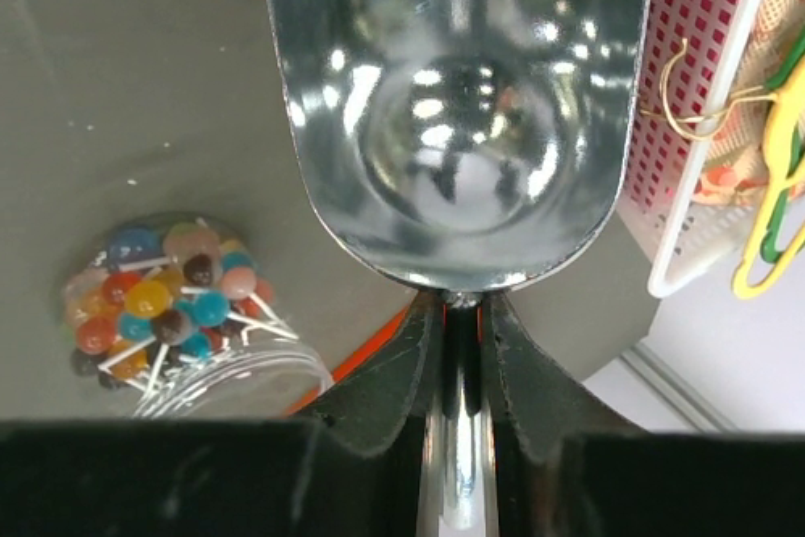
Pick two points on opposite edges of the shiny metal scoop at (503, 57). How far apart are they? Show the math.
True span ≈ 5.9 cm
Opposite edges: (278, 57), (638, 57)
Span in the image = 638 - 278 = 360 px
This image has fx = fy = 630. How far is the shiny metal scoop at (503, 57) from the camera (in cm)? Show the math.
Depth = focal length × true span / span in the image = 630 × 5.9 / 360 = 10.3 cm
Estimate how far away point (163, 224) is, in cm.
27.3
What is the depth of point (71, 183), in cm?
24.1
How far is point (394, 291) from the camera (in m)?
0.42
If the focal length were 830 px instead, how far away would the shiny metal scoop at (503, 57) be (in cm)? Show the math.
Depth = focal length × true span / span in the image = 830 × 5.9 / 360 = 13.6 cm
